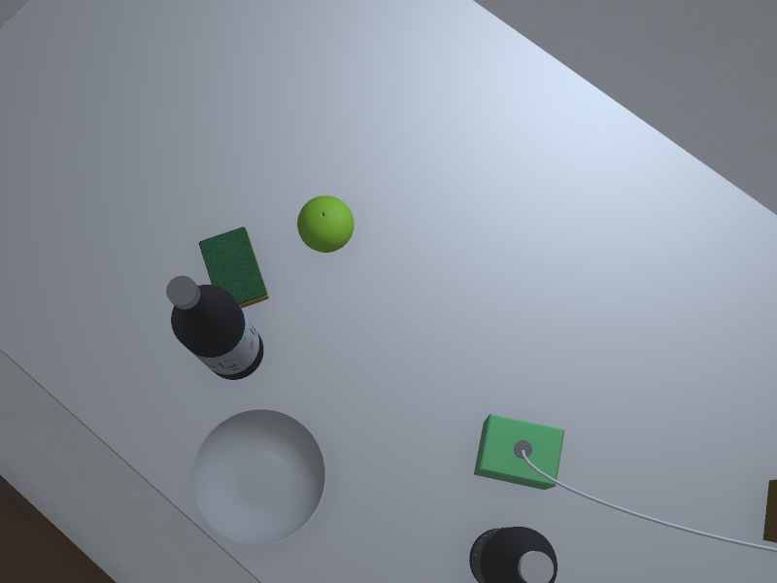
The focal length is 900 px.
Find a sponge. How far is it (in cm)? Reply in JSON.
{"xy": [234, 266], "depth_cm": 118.1}
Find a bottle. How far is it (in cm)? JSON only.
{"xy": [513, 557], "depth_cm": 87.9}
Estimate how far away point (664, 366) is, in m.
1.167
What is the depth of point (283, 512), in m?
1.117
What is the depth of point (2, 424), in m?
1.926
